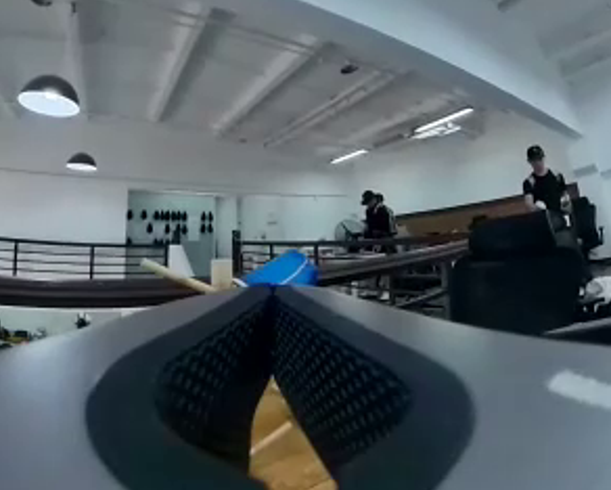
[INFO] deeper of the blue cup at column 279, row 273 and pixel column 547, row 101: pixel column 547, row 101
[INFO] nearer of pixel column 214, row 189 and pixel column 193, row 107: pixel column 193, row 107
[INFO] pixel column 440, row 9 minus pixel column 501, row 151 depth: -3.63 m
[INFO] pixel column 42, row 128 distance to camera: 4.55 m
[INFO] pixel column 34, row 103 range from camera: 1.74 m
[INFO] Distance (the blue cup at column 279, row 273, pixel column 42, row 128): 6.85 m
